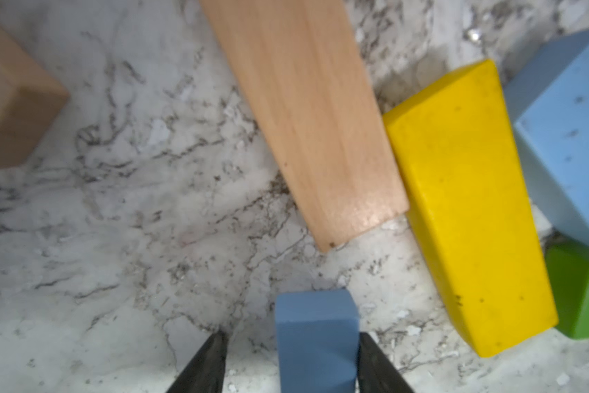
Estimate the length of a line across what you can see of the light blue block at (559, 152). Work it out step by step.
Real size ≈ 6.3 cm
Edges: (559, 38), (559, 230)
Apparent size = 230 − 38 = 192 px
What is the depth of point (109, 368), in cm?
9.9
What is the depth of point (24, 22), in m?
0.06
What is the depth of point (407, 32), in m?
0.07
